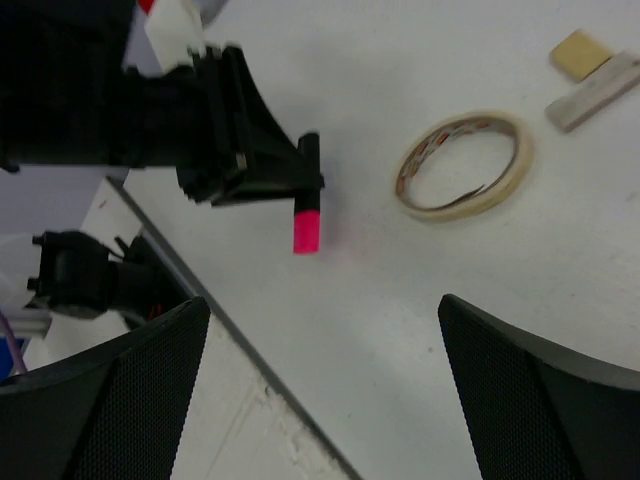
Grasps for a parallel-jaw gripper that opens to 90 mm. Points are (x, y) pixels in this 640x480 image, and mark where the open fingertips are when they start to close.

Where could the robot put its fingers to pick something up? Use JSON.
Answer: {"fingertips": [[493, 105], [506, 211]]}

